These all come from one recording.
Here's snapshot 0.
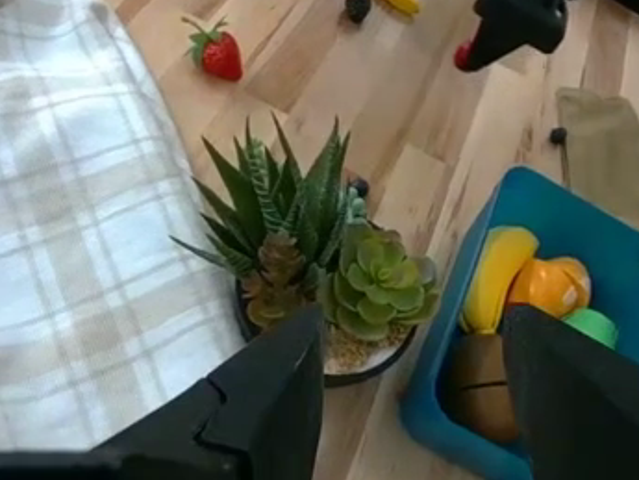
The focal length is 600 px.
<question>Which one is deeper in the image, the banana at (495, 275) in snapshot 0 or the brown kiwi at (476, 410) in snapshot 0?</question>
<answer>The banana</answer>
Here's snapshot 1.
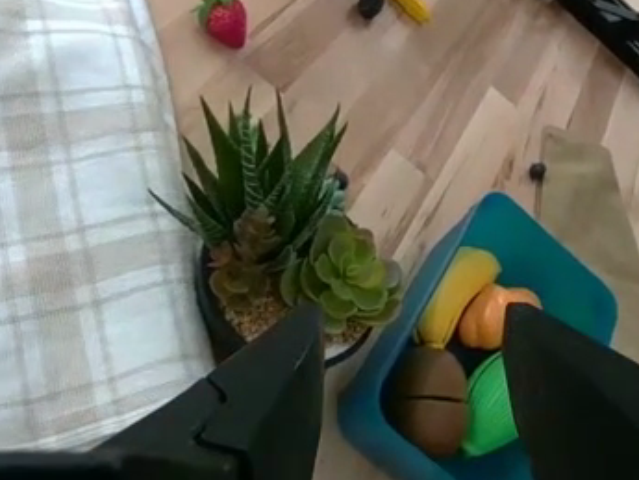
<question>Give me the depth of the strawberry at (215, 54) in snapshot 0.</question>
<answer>Approx. 43.0 centimetres</answer>
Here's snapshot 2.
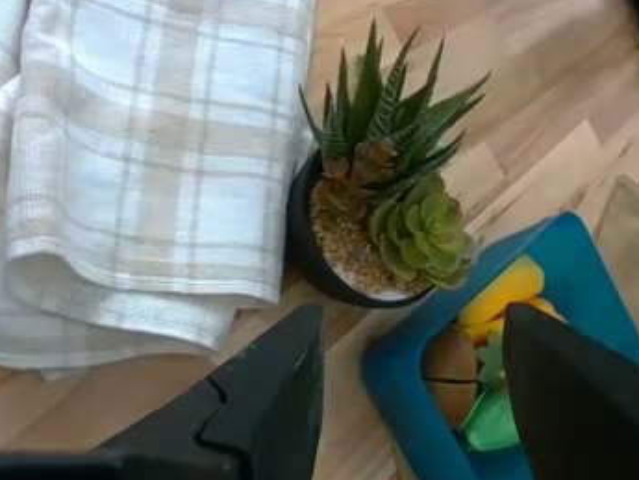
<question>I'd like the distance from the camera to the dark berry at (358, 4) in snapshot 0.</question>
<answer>Approx. 51.2 centimetres</answer>
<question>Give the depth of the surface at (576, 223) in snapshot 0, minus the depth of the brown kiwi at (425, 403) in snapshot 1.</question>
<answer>6.7 centimetres</answer>
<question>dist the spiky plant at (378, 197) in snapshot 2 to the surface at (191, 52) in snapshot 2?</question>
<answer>Approx. 13.0 centimetres</answer>
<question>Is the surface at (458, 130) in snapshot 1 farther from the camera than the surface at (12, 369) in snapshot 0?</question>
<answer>Yes</answer>
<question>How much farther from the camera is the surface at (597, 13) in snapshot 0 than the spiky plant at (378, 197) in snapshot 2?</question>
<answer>34.0 centimetres</answer>
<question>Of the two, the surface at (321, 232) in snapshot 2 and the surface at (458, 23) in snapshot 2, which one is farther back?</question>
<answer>The surface at (458, 23) in snapshot 2</answer>
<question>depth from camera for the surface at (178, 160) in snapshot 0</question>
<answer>Approx. 38.1 centimetres</answer>
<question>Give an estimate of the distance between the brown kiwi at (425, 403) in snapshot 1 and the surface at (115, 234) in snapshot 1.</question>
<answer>Approx. 19.2 centimetres</answer>
